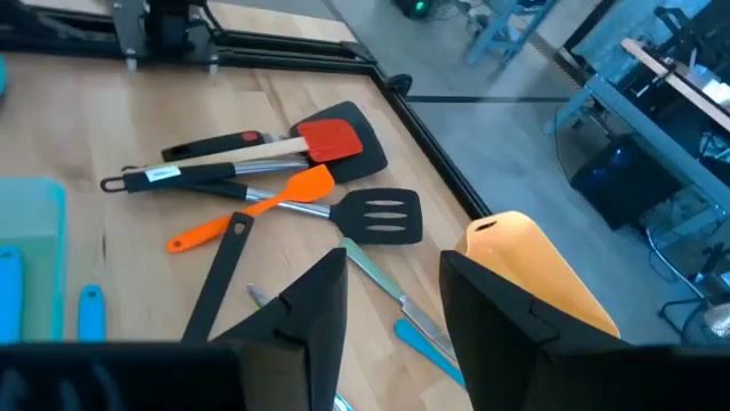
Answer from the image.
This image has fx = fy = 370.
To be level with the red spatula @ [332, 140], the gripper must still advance 42.4 centimeters.
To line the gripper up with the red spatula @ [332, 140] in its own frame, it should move 5.6 centimeters left and 4.4 centimeters down.
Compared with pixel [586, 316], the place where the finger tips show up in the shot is higher.
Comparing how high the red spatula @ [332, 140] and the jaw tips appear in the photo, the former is higher.
